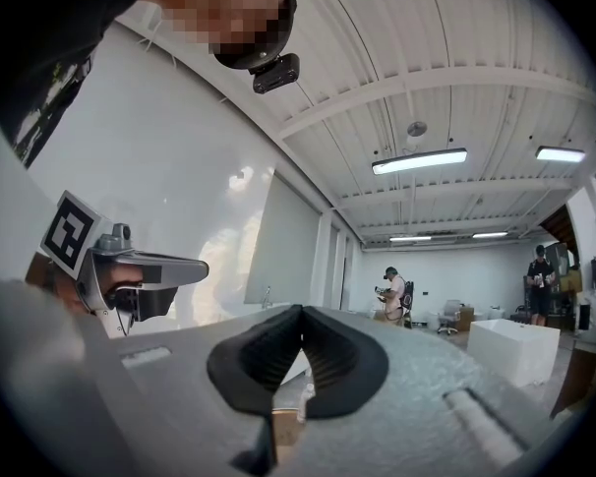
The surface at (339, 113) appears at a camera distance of one hundred thirty-eight centimetres.
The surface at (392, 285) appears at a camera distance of two hundred sixteen centimetres.
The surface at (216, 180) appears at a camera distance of one hundred twenty-four centimetres.
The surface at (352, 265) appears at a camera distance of four hundred twenty-nine centimetres.
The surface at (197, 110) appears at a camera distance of one hundred one centimetres.
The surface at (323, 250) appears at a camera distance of two hundred ninety-nine centimetres.
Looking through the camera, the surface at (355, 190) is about two hundred seventy-seven centimetres away.
